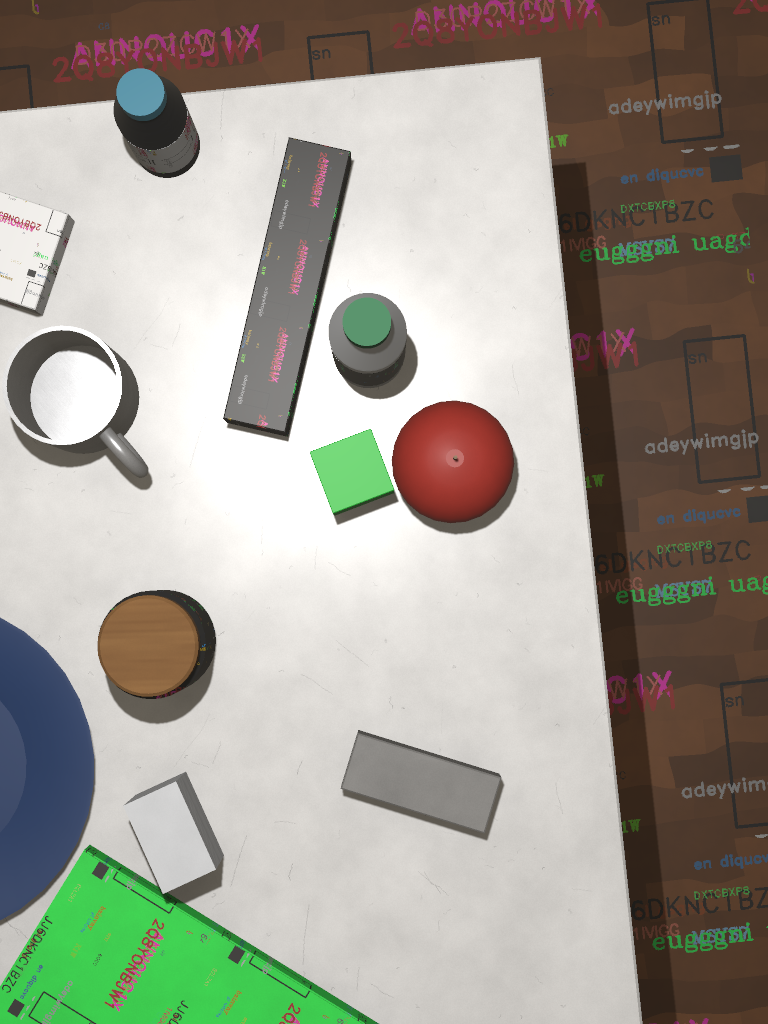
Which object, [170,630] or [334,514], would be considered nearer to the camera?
[170,630]

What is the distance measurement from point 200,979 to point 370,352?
44.1 cm

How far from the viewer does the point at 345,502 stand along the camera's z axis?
1192 mm

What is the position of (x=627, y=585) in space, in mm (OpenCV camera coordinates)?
(262, 79, 1913)

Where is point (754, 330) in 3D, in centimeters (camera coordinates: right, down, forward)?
(40.1, -19.7, 192.3)

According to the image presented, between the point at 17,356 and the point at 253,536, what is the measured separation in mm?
204

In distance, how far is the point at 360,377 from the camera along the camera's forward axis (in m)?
1.18

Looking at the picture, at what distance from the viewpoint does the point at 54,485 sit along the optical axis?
4.059 feet

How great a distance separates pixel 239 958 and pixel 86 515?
0.32 metres

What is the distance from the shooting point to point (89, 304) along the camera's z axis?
4.074 feet

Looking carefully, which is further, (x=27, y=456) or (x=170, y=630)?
(x=27, y=456)

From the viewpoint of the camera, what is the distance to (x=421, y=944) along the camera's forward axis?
122.5 cm

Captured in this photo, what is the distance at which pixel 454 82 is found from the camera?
4.092 feet

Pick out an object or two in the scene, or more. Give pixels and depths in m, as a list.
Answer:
- box (288, 287): 1.205 m
- mug (73, 394): 1.235 m

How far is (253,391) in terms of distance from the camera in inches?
47.36

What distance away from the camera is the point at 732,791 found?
1.91 meters

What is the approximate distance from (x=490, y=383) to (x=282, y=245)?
0.17m
